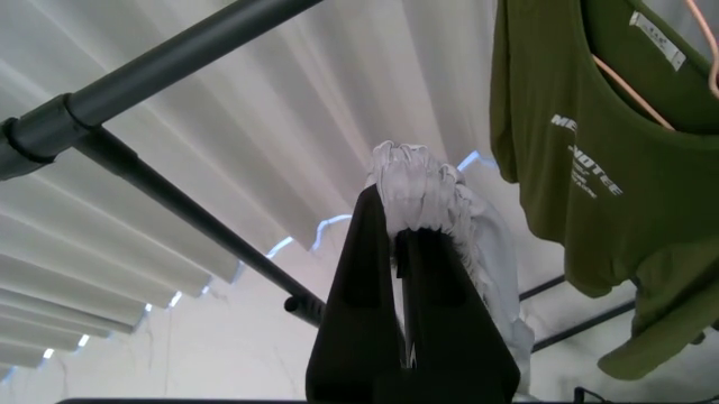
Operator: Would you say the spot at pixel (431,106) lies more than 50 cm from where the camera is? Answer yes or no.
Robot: Yes
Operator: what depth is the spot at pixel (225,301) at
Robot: 153.6 cm
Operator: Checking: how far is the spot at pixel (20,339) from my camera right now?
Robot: 150.7 cm
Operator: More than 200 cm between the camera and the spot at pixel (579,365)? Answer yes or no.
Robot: No
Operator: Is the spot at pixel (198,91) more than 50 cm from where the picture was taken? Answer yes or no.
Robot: Yes
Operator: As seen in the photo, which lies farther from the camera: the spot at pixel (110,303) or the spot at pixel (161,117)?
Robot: The spot at pixel (110,303)
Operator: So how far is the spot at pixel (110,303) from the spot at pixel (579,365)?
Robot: 171.5 cm
